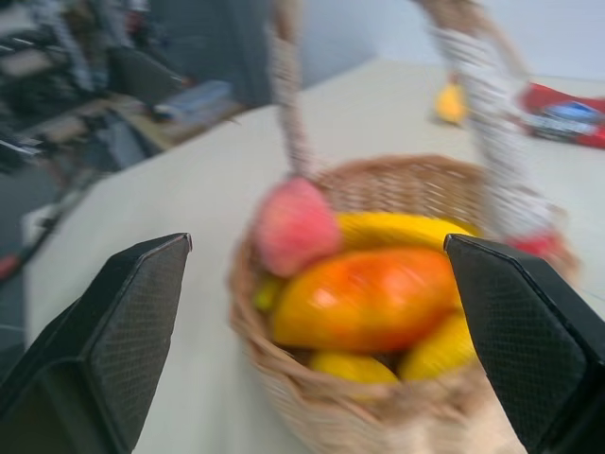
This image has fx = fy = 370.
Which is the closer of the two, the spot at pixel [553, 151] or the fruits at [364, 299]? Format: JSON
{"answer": "fruits at [364, 299]"}

